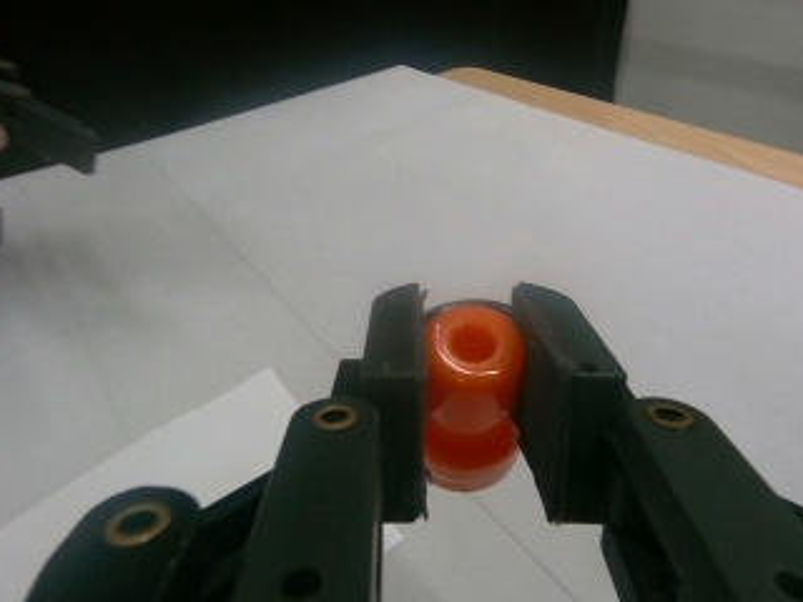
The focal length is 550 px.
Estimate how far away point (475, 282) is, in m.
0.290
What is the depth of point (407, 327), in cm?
8.6
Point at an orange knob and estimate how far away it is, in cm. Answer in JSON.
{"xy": [475, 347], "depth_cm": 9.5}
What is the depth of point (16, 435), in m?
0.230
